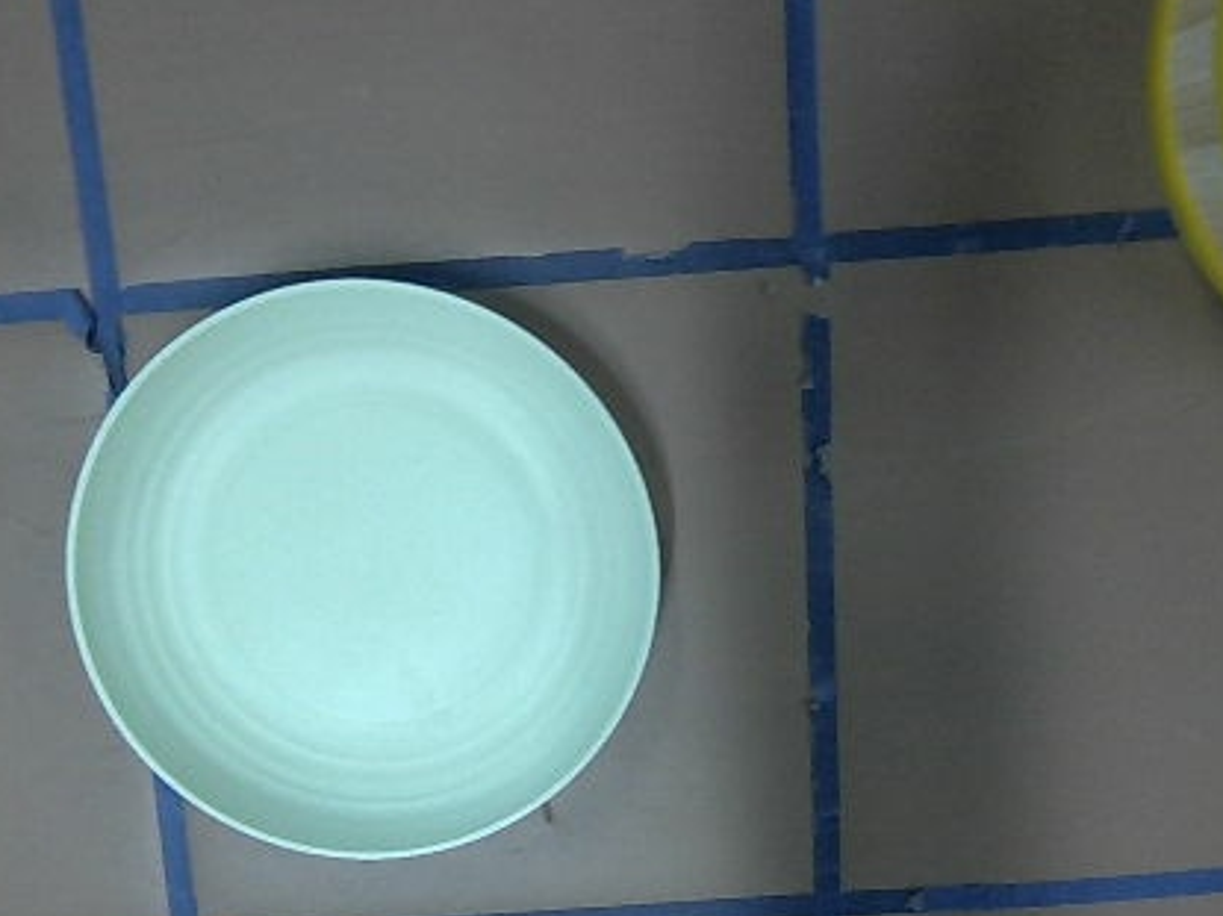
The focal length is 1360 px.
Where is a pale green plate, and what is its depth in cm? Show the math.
Location: (361, 564)
Endpoints: (69, 568), (658, 568)
Apparent span = 658 − 69 = 589 px
True span ≈ 20.0 cm
Distance = focal length × true span ÷ apparent span = 1360 × 20.0 ÷ 589 = 46.2 cm
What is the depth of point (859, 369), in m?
0.471
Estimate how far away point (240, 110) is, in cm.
45.5
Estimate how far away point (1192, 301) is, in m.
0.466
